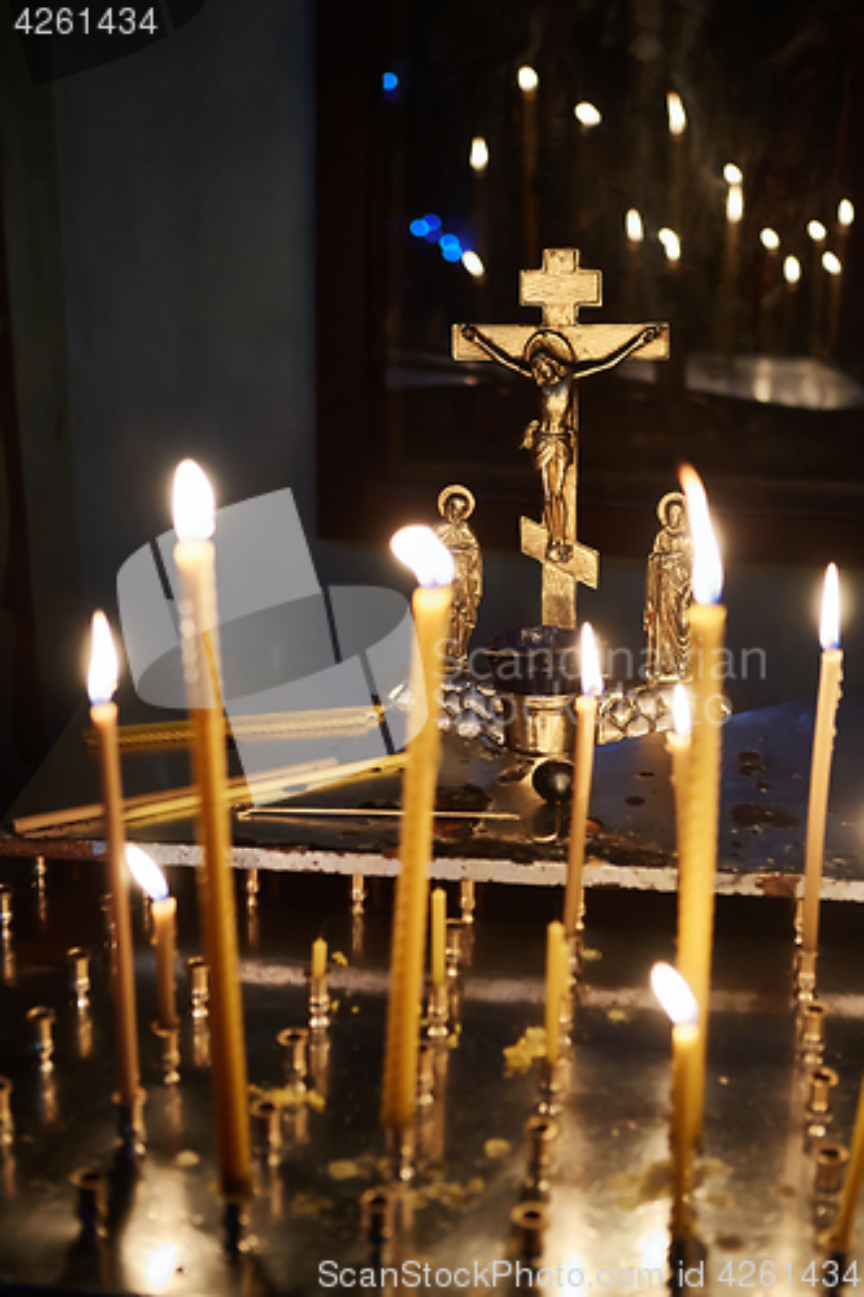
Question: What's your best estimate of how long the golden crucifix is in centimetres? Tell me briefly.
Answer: The object referred to as the golden crucifix is roughly 17.4 cm long.

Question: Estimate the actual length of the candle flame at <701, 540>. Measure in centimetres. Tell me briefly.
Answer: Measured end to end, the candle flame at <701, 540> is approximately 3.8 cm.

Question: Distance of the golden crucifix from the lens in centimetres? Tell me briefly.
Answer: The golden crucifix is at a depth of 92.1 cm.

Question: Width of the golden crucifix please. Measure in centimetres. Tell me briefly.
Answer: Edge to edge, the golden crucifix spans 9.6 cm.

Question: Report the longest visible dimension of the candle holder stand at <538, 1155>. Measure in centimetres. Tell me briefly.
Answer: At its longest, the candle holder stand at <538, 1155> measures roughly 2.7 cm.

